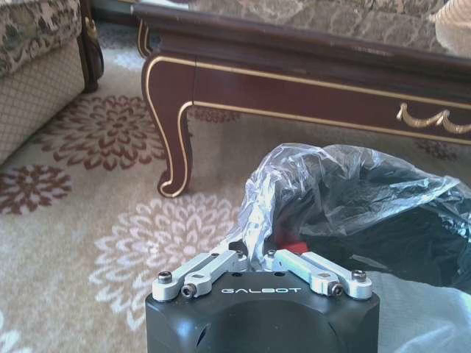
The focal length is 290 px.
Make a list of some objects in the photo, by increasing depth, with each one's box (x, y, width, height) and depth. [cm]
1. dark wooden coffee table: [134, 0, 337, 197], 60.9 cm
2. upholstered sofa: [0, 0, 103, 164], 95.0 cm

